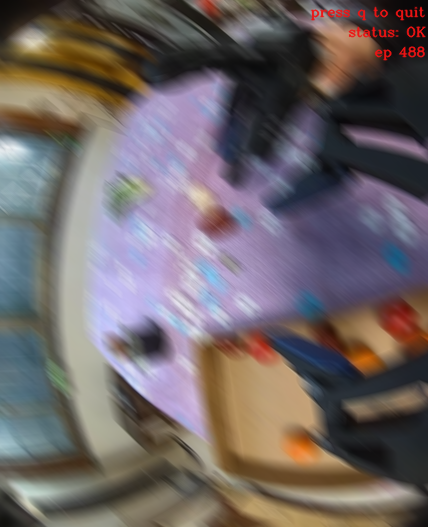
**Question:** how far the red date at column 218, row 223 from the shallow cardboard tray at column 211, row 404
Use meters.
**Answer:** 0.221 m.

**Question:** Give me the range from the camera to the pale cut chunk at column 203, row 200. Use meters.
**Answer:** 0.250 m.

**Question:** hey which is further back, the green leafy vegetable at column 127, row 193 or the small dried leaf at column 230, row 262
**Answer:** The green leafy vegetable.

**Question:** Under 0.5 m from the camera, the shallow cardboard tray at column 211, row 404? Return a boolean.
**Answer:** True

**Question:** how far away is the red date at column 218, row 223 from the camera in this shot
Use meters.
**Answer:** 0.237 m.

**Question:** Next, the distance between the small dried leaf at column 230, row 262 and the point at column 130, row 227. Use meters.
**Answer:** 0.278 m.

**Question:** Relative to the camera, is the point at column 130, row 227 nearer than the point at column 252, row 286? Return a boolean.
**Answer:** False

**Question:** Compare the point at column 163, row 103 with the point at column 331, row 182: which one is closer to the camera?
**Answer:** The point at column 331, row 182.

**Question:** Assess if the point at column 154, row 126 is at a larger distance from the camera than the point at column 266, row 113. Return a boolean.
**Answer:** True

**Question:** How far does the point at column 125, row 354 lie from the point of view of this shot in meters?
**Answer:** 0.281 m.

